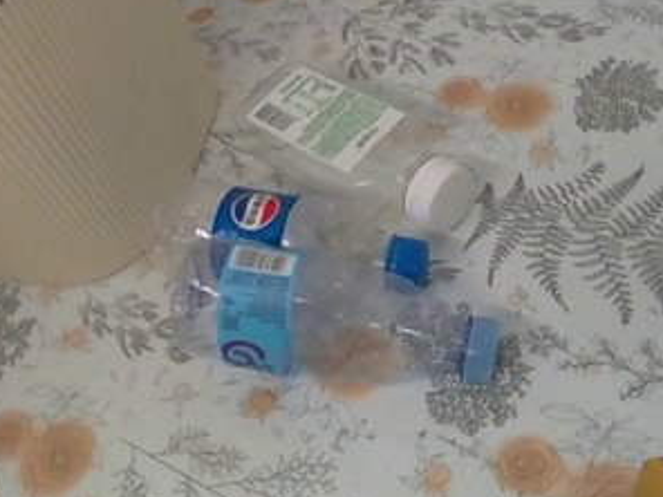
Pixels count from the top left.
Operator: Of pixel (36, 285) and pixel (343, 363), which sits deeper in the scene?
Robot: Pixel (36, 285).
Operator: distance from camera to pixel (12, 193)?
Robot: 48.9 centimeters.
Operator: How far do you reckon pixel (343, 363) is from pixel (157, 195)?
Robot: 17.5 centimeters.
